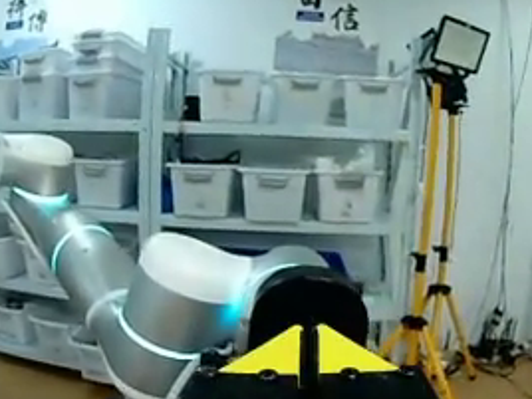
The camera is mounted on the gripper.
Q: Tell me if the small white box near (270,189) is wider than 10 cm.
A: yes
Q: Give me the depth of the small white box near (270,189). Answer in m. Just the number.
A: 1.732
